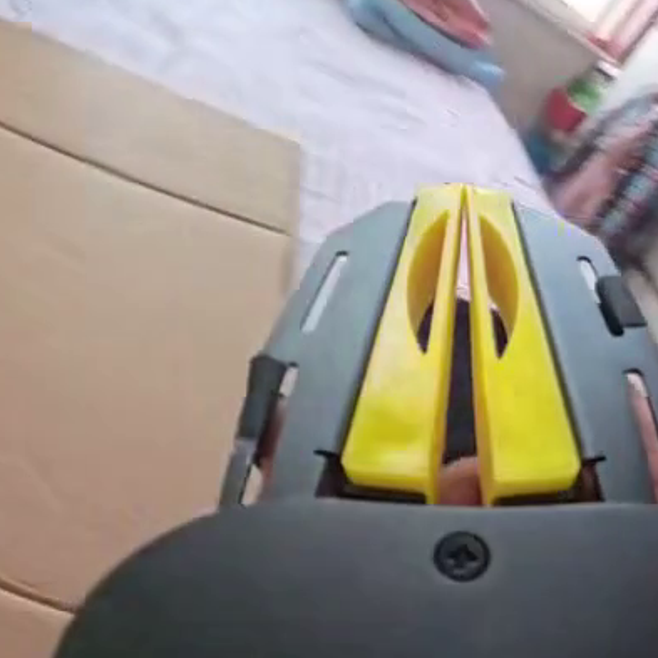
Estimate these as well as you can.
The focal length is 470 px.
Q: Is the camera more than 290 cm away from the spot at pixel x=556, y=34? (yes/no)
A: no
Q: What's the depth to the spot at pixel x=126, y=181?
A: 52.3 cm
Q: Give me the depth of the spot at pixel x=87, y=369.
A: 38.7 cm
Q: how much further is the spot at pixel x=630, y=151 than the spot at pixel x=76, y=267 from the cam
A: 74.9 cm
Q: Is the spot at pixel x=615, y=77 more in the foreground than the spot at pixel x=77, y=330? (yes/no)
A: no
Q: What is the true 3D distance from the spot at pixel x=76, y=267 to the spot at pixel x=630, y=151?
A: 147.2 cm
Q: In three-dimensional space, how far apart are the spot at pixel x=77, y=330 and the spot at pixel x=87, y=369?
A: 3.8 cm
